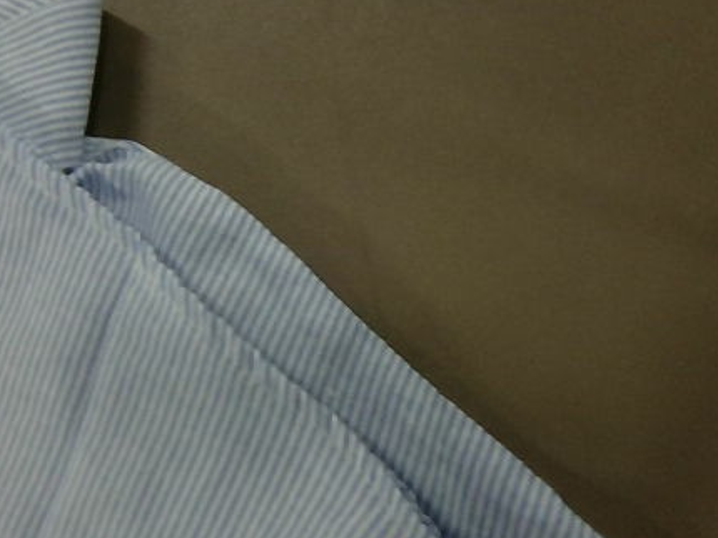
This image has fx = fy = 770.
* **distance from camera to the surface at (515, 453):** 17.3 cm
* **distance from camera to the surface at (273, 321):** 18.2 cm
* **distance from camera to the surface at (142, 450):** 18.4 cm
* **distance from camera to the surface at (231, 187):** 19.5 cm
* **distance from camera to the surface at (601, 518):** 16.7 cm
